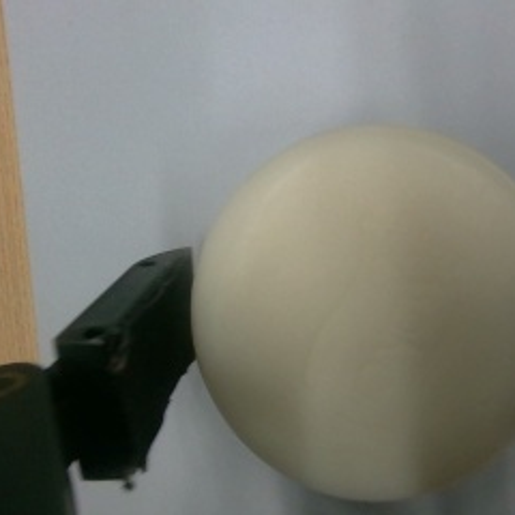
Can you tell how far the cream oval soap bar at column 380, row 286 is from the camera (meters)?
around 0.064 meters
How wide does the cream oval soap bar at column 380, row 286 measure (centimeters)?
around 5.6 centimeters
